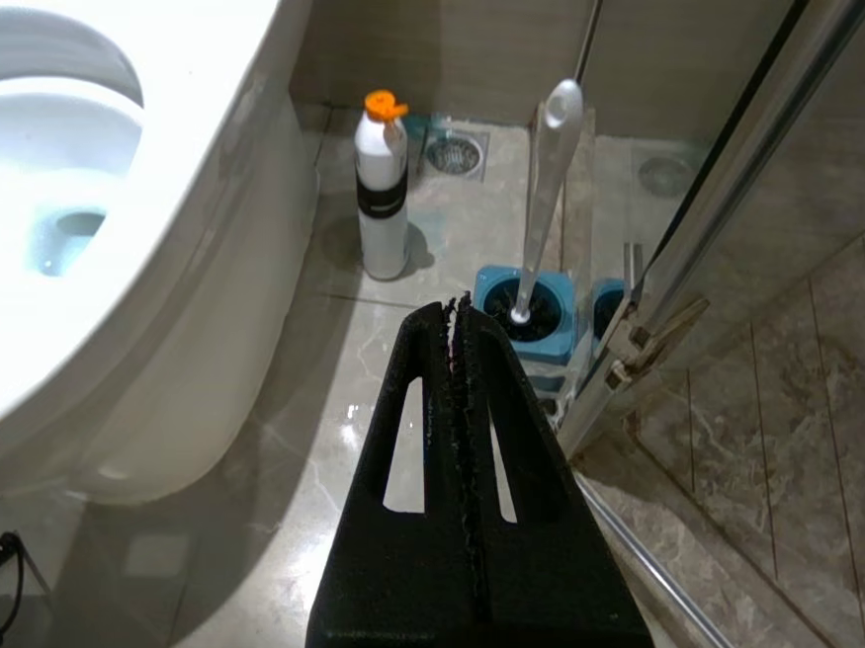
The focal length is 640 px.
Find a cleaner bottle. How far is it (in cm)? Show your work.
Location: (383, 187)
Endpoints: (356, 185), (407, 185)
Size in pixels = 407 - 356 = 51 px
True size ≈ 5.9 cm
Depth = focal length · true size / size in pixels = 640 · 5.9 / 51 = 74.0 cm
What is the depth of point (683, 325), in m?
0.415
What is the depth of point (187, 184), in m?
0.420
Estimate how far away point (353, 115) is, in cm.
102.7
